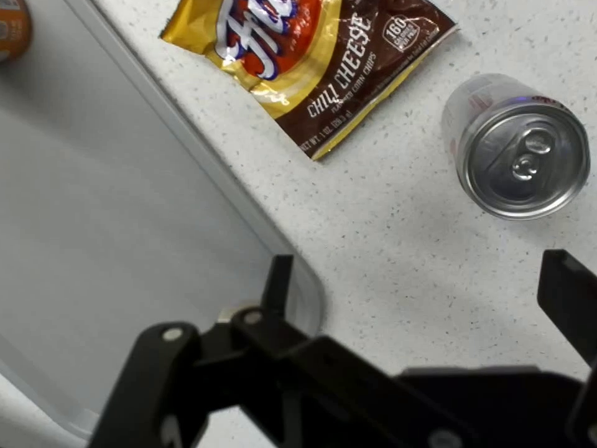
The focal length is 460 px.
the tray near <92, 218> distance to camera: 359 millimetres
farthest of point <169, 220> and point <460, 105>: point <169, 220>
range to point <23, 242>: 380 millimetres
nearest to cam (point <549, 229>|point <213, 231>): point <549, 229>
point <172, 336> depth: 109 millimetres
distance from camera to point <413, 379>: 95 millimetres
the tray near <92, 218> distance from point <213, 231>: 95 millimetres
